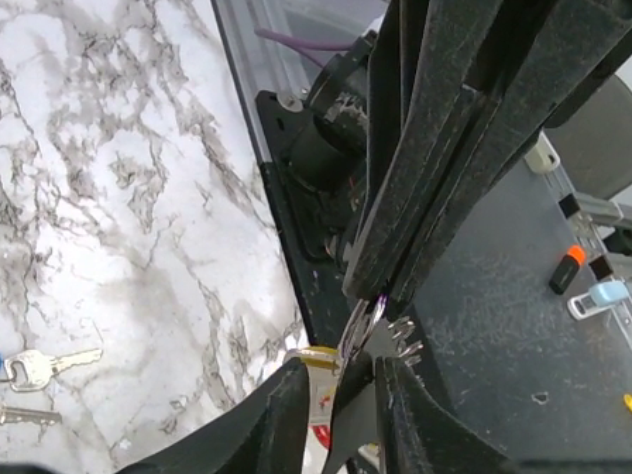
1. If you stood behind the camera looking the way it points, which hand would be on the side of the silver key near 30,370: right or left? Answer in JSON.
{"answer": "left"}
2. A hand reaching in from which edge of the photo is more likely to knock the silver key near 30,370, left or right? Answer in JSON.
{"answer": "left"}
